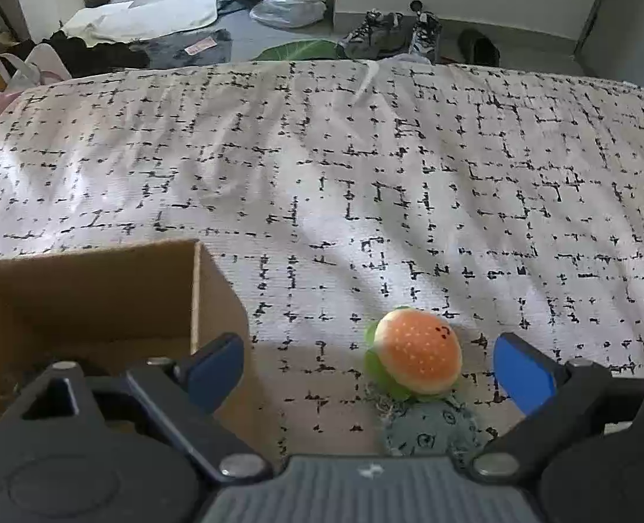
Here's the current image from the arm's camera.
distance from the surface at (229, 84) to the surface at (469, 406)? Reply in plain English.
It's about 0.358 m.

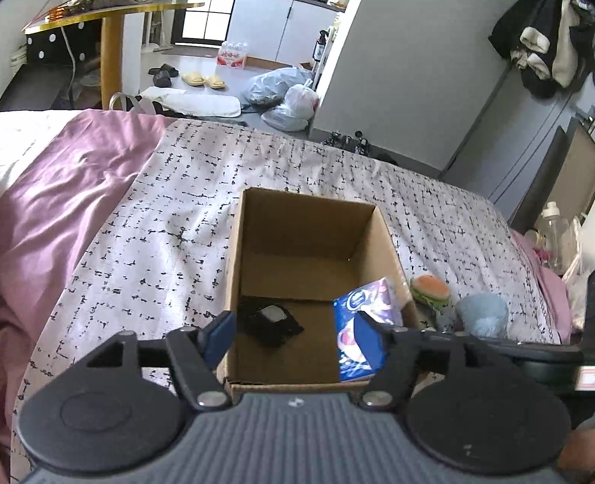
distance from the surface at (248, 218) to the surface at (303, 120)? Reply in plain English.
It's about 1.316 m.

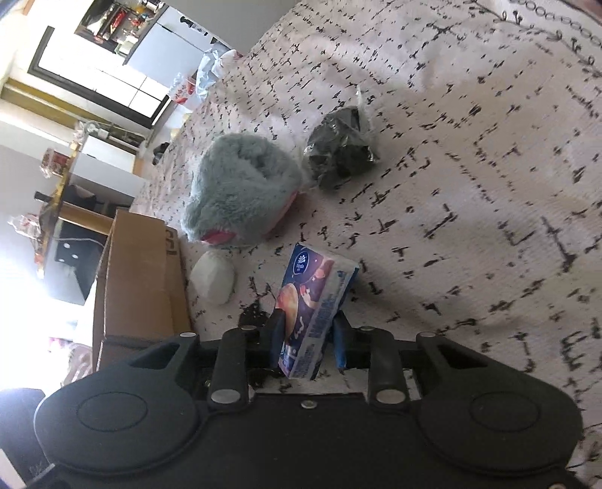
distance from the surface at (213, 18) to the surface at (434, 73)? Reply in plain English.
It's about 1.321 m.

